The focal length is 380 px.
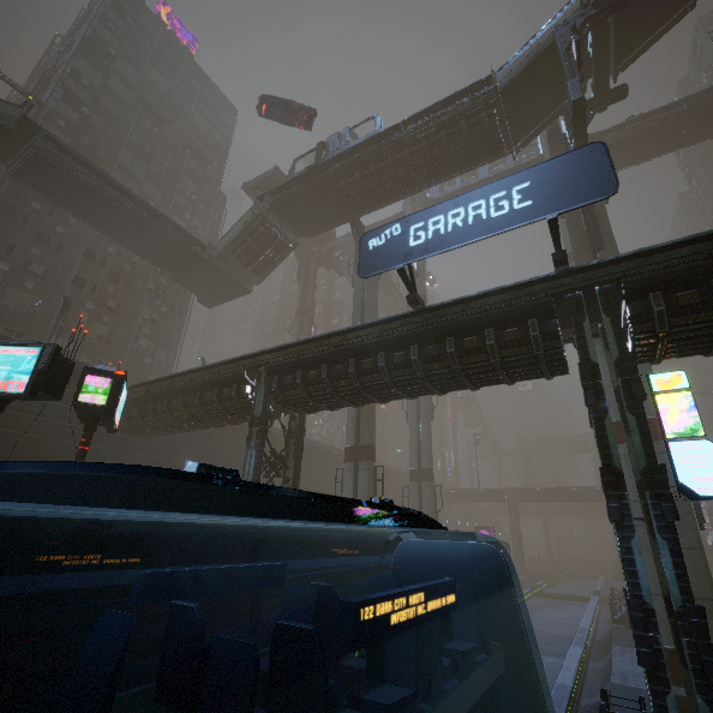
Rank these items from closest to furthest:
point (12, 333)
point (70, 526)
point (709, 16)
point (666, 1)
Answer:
1. point (70, 526)
2. point (666, 1)
3. point (12, 333)
4. point (709, 16)

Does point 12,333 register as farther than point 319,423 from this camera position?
No

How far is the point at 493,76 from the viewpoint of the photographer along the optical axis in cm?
2270

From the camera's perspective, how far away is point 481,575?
20.3ft

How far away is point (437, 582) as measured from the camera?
3.39 m

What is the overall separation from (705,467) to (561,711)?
32.9 ft

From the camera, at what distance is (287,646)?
8.50ft

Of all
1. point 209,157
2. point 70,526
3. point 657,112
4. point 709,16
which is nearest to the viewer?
point 70,526

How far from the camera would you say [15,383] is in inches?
404

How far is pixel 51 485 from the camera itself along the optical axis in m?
1.88

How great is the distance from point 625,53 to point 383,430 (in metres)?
62.8

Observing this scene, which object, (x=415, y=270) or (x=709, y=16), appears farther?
(x=709, y=16)

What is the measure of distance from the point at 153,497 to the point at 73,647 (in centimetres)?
944

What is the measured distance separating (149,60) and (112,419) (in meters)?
53.1

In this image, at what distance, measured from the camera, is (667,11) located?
23289mm

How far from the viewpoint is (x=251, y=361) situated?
60.0ft

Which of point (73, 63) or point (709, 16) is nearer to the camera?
point (73, 63)

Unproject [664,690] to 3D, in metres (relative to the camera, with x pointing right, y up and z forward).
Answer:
(6.51, -7.07, 7.83)

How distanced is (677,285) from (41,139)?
33.3 m

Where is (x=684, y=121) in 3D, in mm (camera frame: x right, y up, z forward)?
(30896, 22028, 35987)

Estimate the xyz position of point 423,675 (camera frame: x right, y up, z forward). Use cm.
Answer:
(68, -324, 382)

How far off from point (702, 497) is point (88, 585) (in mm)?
28166

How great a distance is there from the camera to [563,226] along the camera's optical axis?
3515 cm
